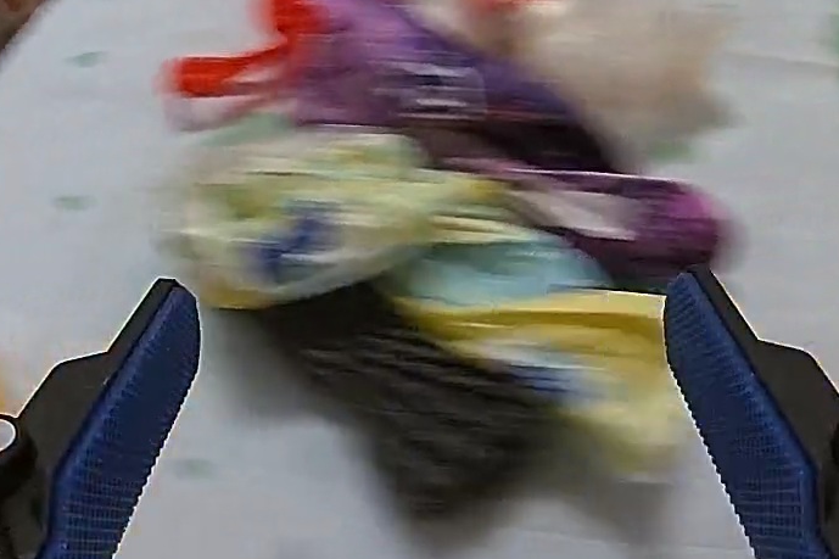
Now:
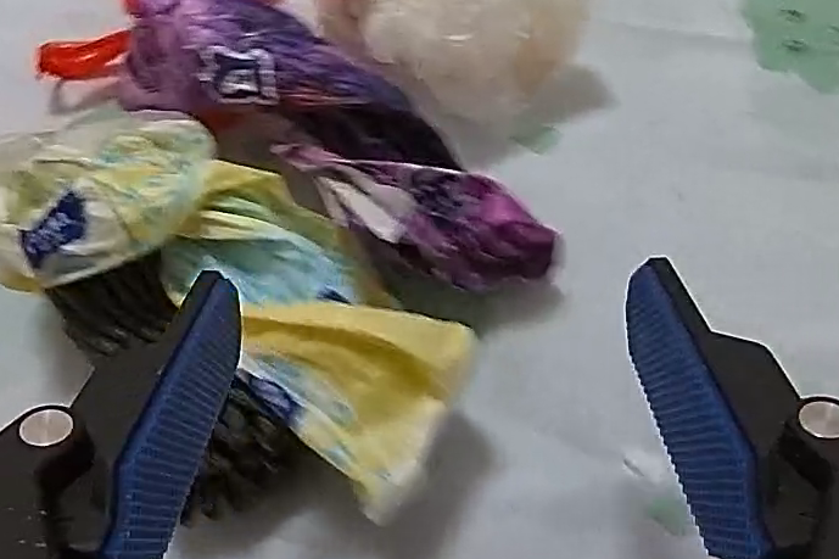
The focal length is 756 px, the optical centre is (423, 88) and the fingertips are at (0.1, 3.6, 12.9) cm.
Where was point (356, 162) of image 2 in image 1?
[547, 172]
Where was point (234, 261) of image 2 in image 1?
[474, 263]
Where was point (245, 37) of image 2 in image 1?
[425, 55]
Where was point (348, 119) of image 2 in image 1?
[525, 135]
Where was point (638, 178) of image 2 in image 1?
[770, 183]
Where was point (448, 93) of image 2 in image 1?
[605, 110]
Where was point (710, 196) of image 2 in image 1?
[829, 198]
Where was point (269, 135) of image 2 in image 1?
[441, 149]
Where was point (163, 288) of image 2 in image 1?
[387, 294]
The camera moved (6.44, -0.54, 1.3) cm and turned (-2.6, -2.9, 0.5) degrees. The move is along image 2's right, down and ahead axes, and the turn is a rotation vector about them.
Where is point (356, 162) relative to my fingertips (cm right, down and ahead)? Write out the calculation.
In image 1: (547, 172)
Lens distortion: small
With the camera's turn undone = (547, 172) rotated by (2.6, 2.9, -0.5) degrees = (587, 137)
Shift in x = 587 - 356 = 231 px
Pixels from centre = 587 - 423 = 164 px
Depth = (focal length × move right - pixels from centre × move ahead) / shift = (756 × 6.44 - 164 × 1.3) / 231 = (4868.64 - 213.2) / 231 = 4655.44 / 231 = 20.2 cm
Right of the camera = (x - centre x) × depth / focal length = (356 - 423) × 20.2 / 756 = -1.8 cm
Down from the camera = (y - centre y) × depth / focal length = (162 - 88) × 20.2 / 756 = 2.0 cm
From the fingertips = (right, down, depth) - fingertips = (-1.8, 2.0, 20.2) - (0.1, 3.6, 12.9) = (-1.9, -1.6, 7.3) cm
Would the fingertips close on that exact spot? no
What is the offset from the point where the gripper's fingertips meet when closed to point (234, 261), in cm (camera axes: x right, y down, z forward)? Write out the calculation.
In image 1: (474, 263)
Lens distortion: small
With the camera's turn undone = (474, 263) rotated by (2.6, 2.9, -0.5) degrees = (513, 227)
Shift in x = 513 - 234 = 279 px
Pixels from centre = 513 - 423 = 90 px
Depth = (focal length × move right - pixels from centre × move ahead) / shift = (756 × 6.44 - 90 × 1.3) / 279 = (4868.64 - 117) / 279 = 4751.64 / 279 = 17.0 cm
Right of the camera ≈ -4.4 cm
Down from the camera ≈ 4.1 cm
From the fingertips = (right, down, depth) - fingertips = (-4.4, 4.1, 17.0) - (0.1, 3.6, 12.9) = (-4.5, 0.5, 4.1) cm
Would the fingertips close on that exact spot? no
